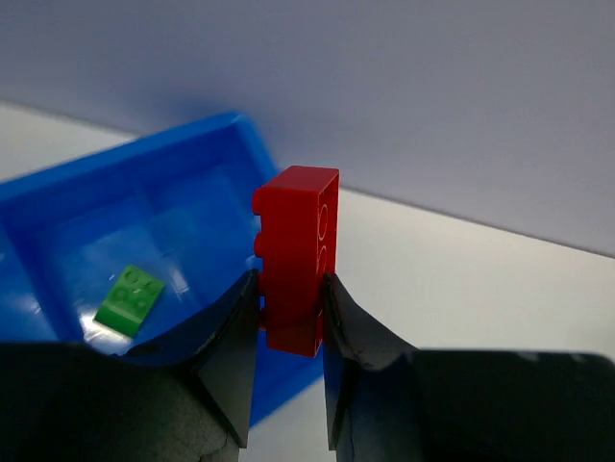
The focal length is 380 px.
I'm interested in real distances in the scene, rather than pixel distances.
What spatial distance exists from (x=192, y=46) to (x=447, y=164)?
225 millimetres

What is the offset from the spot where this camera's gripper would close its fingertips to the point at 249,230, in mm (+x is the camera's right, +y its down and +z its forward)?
(-45, -20, 191)

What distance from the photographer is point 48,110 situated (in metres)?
0.304

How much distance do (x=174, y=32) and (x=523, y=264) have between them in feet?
1.469

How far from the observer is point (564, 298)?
0.471 metres

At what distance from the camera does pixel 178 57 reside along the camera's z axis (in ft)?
0.772

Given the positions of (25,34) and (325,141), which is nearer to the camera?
(25,34)

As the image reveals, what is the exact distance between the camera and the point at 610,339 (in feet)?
1.588

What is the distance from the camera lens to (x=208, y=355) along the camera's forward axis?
0.069m

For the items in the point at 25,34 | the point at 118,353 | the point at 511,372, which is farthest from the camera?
the point at 118,353

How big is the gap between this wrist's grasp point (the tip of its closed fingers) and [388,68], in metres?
0.151

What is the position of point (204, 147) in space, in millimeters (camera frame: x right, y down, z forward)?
(-78, -66, 288)

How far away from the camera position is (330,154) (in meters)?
0.335

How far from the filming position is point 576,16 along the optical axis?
0.592ft

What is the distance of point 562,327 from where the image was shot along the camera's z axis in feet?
1.503

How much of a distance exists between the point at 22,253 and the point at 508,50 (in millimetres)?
319

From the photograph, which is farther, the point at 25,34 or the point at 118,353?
the point at 118,353

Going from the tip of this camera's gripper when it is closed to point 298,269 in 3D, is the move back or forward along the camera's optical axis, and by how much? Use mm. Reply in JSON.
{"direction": "back", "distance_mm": 27}

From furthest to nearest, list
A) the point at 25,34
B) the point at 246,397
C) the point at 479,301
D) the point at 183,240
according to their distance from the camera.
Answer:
the point at 479,301
the point at 183,240
the point at 25,34
the point at 246,397

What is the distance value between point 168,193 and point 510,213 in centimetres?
35.8

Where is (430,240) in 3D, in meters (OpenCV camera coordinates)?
(0.137, 0.007, 0.416)

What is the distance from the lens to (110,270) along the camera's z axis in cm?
29.2

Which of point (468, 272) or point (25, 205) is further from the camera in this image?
point (468, 272)

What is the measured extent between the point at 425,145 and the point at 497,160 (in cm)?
6.5

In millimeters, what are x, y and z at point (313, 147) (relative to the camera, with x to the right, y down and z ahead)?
(7, -74, 327)

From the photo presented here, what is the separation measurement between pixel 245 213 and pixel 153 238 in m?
0.081

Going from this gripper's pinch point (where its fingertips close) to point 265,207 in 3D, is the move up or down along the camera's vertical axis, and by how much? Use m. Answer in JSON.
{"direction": "up", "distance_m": 0.026}
